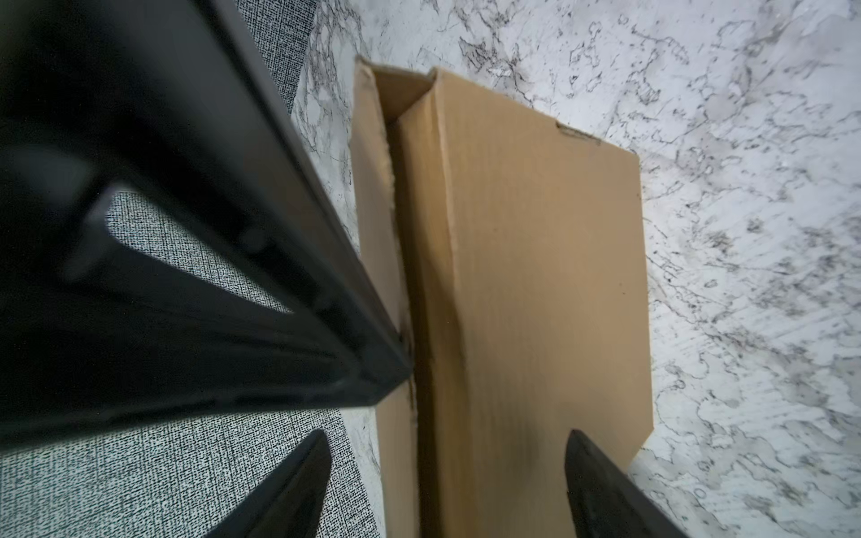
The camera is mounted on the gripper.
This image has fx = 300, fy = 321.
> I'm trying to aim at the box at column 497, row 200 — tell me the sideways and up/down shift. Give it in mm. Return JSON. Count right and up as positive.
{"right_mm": 17, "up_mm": 65}
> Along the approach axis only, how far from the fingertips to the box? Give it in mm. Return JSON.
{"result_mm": 29}
